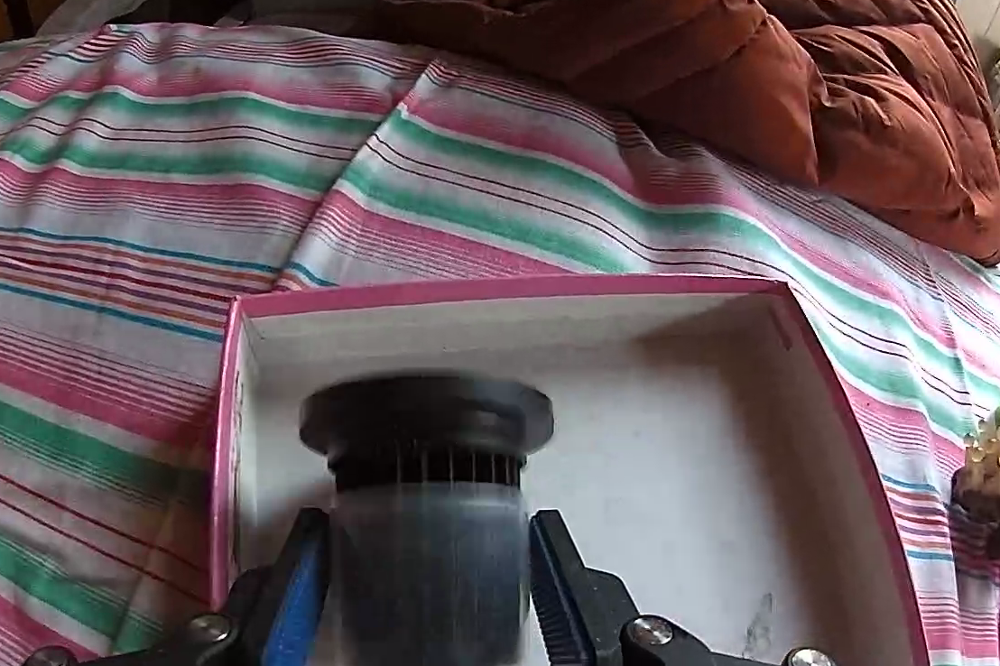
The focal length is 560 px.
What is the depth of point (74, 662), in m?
0.062
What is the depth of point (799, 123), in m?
0.227
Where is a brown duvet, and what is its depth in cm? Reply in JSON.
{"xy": [789, 94], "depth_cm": 22.1}
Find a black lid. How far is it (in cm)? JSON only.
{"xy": [473, 412], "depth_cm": 9.2}
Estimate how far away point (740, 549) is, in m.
0.146
